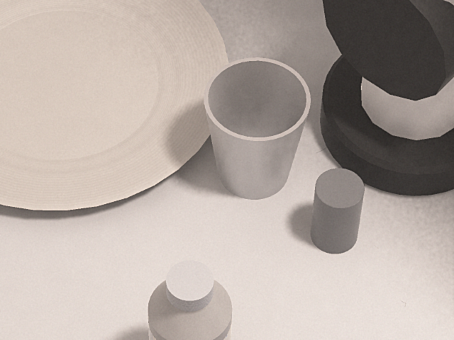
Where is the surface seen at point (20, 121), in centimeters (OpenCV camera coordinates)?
(-15.6, -3.7, 120.5)

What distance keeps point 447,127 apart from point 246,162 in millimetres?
155

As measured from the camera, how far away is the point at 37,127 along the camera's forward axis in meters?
1.202

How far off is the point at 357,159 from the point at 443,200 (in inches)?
2.84

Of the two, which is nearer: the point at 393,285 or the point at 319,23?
the point at 393,285

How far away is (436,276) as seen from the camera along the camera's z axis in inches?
44.65

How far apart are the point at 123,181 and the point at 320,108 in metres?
0.163

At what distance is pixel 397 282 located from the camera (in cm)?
113.0

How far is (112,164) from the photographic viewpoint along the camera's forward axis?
1.175 m

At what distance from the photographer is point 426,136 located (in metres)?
1.160

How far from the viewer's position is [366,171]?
1.164 metres

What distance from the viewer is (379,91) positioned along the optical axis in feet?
3.738

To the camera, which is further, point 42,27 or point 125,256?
point 42,27

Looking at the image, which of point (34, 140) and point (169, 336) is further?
point (34, 140)

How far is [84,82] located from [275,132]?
15.9cm

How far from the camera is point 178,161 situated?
1.170 m

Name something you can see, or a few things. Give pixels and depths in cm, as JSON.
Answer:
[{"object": "cylinder", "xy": [336, 210], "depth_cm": 109.9}]

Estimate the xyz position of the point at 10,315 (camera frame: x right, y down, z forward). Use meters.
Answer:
(-0.150, 0.102, 1.109)
